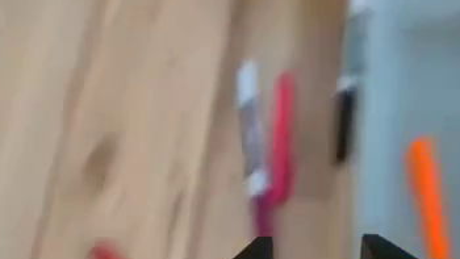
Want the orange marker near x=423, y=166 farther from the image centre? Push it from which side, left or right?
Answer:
left
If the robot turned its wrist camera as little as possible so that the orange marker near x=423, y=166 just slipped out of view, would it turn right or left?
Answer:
left
